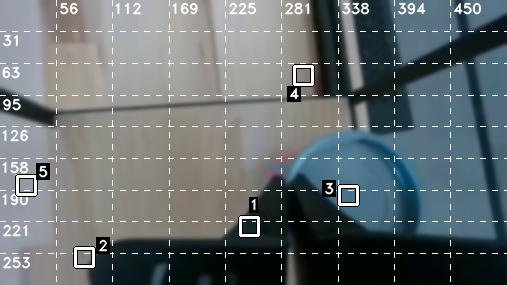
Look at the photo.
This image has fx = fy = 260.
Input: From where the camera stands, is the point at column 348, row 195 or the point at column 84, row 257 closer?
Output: the point at column 348, row 195
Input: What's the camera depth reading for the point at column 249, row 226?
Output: around 6.5 cm
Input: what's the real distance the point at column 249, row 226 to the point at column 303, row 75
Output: around 20.1 cm
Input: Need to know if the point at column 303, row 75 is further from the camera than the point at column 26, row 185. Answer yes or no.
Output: yes
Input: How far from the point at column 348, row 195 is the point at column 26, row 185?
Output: around 21.7 cm
